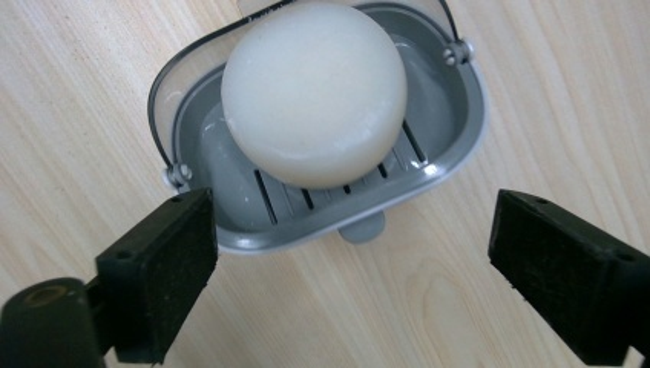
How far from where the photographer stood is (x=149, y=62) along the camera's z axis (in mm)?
169

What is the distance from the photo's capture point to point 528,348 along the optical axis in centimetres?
21.2

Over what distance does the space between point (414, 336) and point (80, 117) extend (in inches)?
8.97

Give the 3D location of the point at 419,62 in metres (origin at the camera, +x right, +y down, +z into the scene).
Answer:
(0.049, -0.062, 0.170)

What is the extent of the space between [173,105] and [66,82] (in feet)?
0.181

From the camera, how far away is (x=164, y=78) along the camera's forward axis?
0.171m

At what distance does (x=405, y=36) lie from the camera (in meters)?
0.169

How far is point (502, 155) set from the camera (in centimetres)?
18.7

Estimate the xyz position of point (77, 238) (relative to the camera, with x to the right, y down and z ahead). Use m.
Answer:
(-0.139, 0.031, 0.186)

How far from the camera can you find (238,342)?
20.3cm

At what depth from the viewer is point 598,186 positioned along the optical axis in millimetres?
192

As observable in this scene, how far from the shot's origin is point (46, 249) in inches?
7.35

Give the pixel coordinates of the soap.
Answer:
(315, 92)

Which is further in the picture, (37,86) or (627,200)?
(627,200)

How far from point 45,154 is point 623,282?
0.237m

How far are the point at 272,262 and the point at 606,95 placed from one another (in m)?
0.209
